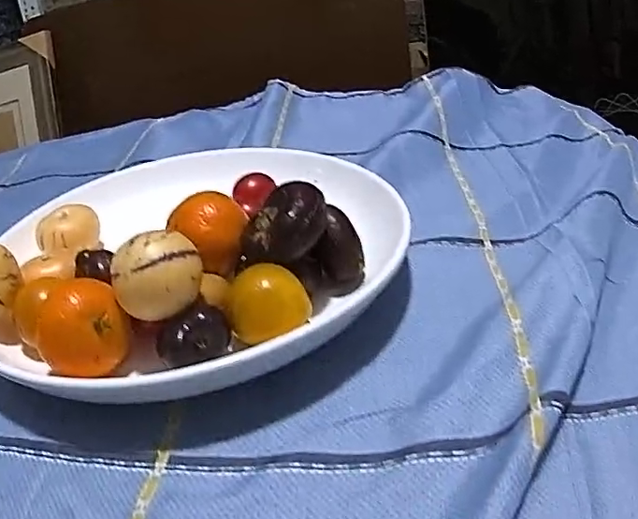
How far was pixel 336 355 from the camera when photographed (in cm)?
26.9

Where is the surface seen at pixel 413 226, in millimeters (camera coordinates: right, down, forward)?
(61, -23, 370)

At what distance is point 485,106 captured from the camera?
0.575 m

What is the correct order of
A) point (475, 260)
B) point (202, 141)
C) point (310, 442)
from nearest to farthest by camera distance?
point (310, 442)
point (475, 260)
point (202, 141)

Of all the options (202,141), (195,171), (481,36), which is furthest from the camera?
(481,36)

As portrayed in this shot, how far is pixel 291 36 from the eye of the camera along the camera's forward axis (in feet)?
4.118

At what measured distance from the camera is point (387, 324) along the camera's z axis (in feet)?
0.943

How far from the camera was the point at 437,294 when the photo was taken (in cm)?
30.7

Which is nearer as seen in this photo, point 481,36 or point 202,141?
point 202,141

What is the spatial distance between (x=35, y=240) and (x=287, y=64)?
3.395 feet

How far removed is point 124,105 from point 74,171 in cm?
84.7

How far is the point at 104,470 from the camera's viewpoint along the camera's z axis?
0.214m

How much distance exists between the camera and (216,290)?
26.6 cm

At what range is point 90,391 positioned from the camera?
21.0 cm

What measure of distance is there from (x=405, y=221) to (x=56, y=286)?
177 millimetres

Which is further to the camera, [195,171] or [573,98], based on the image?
[573,98]

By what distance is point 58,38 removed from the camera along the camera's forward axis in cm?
123.9

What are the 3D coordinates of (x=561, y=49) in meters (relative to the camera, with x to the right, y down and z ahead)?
(0.543, -0.485, 1.143)

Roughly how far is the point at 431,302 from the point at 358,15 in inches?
43.19

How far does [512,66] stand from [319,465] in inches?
46.18

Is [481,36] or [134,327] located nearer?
[134,327]

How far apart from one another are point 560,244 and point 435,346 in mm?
98

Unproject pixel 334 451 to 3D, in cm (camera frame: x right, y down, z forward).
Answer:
(0.7, 7.5, 22.0)
